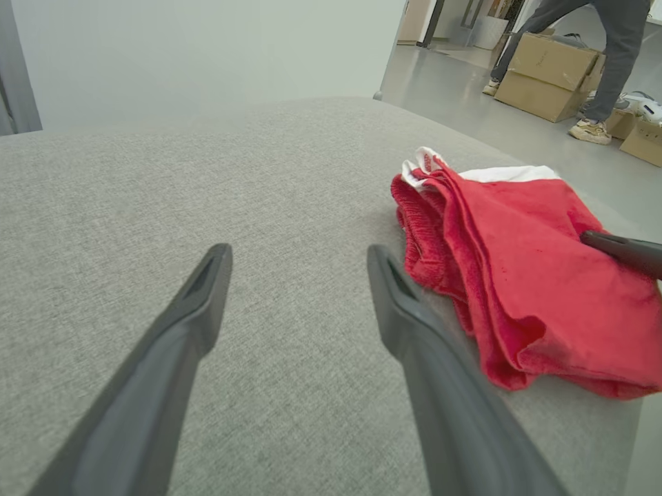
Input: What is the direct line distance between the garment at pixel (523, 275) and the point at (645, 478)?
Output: Roughly 11.9 centimetres.
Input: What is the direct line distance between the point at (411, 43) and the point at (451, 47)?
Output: Roughly 54.3 centimetres.
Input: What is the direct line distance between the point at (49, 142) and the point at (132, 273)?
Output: Roughly 19.1 centimetres.
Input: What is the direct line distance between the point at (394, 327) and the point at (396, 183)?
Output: Roughly 17.5 centimetres.
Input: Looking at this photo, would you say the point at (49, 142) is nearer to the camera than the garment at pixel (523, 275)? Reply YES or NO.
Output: NO
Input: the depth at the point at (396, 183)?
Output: That's 24.6 centimetres.
